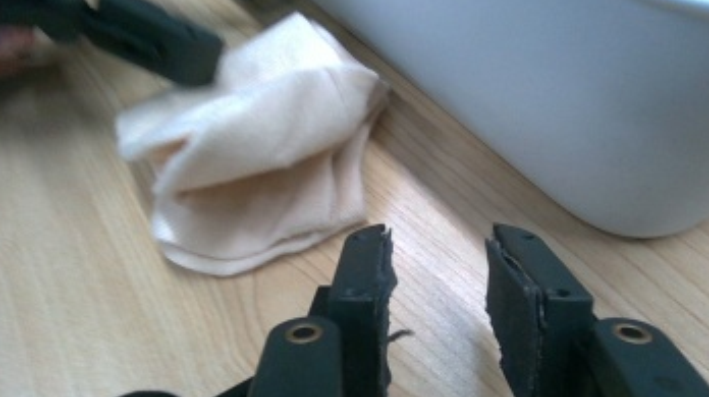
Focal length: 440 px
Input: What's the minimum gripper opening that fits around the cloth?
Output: 3.6 inches
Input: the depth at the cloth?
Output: 5.3 inches
